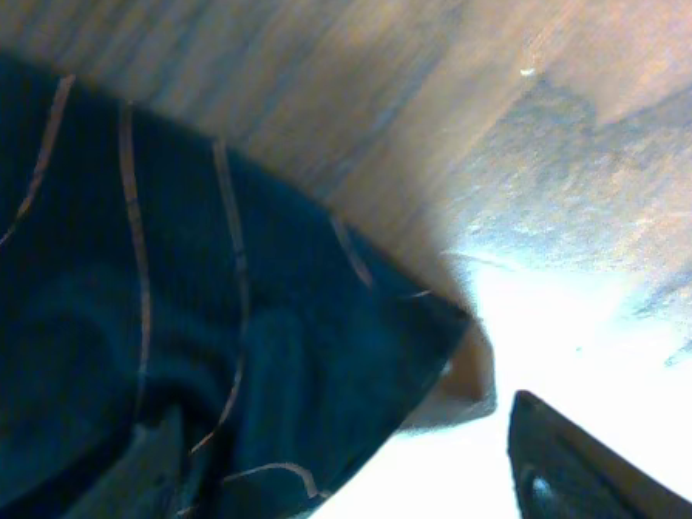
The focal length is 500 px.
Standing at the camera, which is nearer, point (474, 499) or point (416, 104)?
point (416, 104)

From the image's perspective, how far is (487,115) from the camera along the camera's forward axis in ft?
0.292

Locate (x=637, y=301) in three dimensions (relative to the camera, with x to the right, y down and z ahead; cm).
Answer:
(5.8, 0.8, 10.0)

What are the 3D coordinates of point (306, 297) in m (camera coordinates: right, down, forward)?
(-0.007, 0.007, 0.093)

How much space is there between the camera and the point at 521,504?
0.090 metres

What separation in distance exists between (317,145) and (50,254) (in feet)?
0.166

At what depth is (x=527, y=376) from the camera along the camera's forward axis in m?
0.102

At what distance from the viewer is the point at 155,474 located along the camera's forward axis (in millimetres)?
80

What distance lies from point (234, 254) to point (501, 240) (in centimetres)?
5.0

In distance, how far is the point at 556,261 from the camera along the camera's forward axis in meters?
0.096

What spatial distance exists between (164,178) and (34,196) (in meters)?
0.022

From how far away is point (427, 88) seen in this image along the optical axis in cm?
8.7

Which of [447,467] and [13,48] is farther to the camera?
[447,467]

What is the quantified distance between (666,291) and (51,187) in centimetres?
11.7

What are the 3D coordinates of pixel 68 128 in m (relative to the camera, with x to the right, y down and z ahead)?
(-0.046, -0.022, 0.082)

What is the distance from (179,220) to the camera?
8.8cm

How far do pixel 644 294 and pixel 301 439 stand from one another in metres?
0.074

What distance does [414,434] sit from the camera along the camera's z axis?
0.103 metres

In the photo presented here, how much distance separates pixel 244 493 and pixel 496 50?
3.81 inches

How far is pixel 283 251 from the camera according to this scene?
9.1 centimetres

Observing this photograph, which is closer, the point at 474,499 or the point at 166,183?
the point at 166,183
